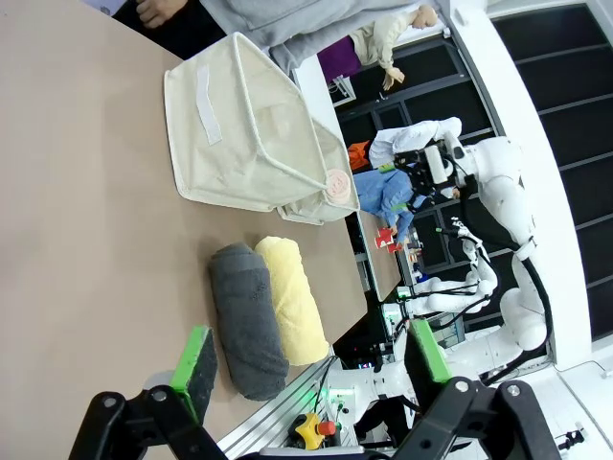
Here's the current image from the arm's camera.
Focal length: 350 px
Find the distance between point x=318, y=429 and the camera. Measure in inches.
~30.4 inches
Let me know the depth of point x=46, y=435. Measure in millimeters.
~188 millimeters
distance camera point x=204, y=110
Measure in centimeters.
~44.1 centimeters
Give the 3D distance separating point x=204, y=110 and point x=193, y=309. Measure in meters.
~0.264 meters
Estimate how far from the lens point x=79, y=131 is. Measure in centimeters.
~30.8 centimeters
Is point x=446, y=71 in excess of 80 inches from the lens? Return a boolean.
true
